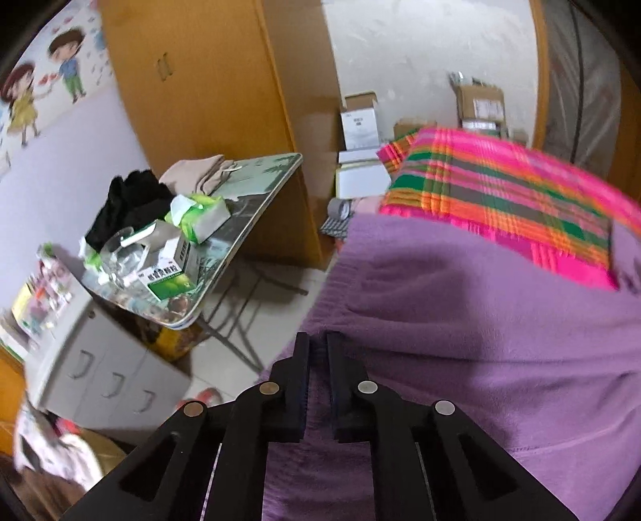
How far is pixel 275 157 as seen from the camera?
0.695m

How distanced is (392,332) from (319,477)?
7.5 centimetres

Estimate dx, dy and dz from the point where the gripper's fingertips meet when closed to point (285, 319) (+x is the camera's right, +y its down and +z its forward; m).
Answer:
(-0.140, 0.143, 0.867)

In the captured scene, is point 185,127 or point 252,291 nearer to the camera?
point 185,127

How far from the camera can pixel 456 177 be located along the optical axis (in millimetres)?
231

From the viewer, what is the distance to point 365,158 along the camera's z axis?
978mm

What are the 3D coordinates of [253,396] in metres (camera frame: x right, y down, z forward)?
(-0.021, 0.039, 0.071)

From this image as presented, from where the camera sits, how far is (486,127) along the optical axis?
2.216 ft

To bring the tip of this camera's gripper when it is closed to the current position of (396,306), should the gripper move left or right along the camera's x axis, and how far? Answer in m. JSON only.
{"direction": "right", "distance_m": 0.040}

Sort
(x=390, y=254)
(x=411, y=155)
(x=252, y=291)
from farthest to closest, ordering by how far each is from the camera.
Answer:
(x=252, y=291), (x=411, y=155), (x=390, y=254)

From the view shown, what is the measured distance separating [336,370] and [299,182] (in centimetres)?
78.5

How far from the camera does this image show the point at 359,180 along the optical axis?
3.255 ft

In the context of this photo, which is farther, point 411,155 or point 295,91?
point 295,91

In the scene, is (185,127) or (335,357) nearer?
(335,357)

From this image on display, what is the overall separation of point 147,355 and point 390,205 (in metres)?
0.853

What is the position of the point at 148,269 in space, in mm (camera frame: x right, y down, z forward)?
(-270, -10, 324)

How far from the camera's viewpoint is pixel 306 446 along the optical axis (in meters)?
0.088

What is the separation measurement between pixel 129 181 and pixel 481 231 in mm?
665

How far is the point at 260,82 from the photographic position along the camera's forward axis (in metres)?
0.532

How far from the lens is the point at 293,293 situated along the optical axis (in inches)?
42.22

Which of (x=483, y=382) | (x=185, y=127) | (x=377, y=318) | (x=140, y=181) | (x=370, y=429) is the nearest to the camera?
(x=370, y=429)

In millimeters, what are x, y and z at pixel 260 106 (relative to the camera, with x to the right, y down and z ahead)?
(-176, -507, 596)

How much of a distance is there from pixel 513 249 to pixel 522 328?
3.73 inches

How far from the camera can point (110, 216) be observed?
15.93 inches

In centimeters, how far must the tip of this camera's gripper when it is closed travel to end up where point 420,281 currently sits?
6.5

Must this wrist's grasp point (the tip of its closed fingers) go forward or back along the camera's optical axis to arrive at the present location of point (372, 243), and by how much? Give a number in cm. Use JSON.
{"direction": "forward", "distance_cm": 2.9}
